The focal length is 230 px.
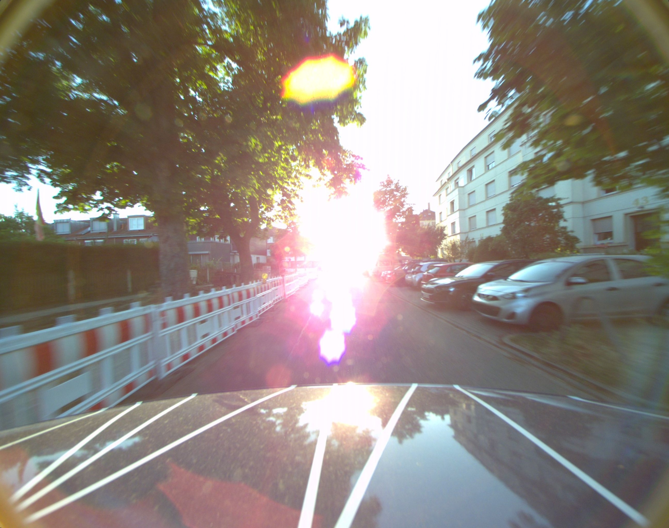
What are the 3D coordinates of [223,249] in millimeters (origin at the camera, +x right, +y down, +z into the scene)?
(-12451, -1926, 26054)

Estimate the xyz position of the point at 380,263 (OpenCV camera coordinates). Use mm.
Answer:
(4271, -322, 22284)

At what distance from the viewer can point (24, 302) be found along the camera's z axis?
286 inches

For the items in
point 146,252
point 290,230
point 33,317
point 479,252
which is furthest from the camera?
point 290,230

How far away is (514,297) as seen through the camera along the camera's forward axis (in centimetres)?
496

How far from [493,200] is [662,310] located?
24007 millimetres

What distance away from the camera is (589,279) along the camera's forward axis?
193 inches

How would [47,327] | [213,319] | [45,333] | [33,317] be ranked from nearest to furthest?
[213,319] < [45,333] < [47,327] < [33,317]

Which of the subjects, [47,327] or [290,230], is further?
[290,230]

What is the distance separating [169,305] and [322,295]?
739 cm

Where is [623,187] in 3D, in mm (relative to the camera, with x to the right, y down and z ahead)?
(5422, -1499, 4427)

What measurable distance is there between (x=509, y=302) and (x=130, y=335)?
21.4ft

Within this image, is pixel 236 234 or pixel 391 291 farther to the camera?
pixel 391 291

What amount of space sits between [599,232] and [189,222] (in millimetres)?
22907

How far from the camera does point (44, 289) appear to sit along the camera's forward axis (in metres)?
7.80

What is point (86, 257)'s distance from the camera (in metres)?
9.13

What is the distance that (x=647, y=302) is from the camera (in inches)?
179

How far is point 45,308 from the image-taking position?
7784mm

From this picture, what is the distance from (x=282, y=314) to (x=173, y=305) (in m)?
3.21

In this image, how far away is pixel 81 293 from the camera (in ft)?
29.3

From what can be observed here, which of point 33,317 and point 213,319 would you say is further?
point 33,317

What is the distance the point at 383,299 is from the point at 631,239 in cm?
1538

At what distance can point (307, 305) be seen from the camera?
9979mm
